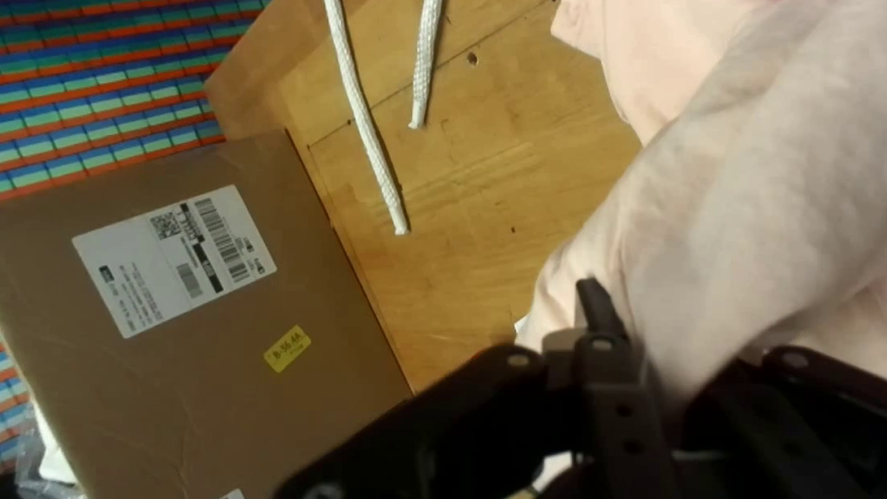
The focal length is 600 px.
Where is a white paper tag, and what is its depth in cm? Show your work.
Location: (181, 253)
Edge pixels: (154, 210), (197, 306)
Apparent size = √((197 − 154)² + (306 − 210)²) = 105 px
Actual size ≈ 10.2 cm
Depth = focal length × actual size / apparent size = 600 × 10.2 / 105 = 58.3 cm
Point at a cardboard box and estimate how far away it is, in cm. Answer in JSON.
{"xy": [196, 400], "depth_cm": 56.7}
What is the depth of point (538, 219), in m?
0.455
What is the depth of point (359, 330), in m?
0.685
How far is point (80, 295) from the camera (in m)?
0.527
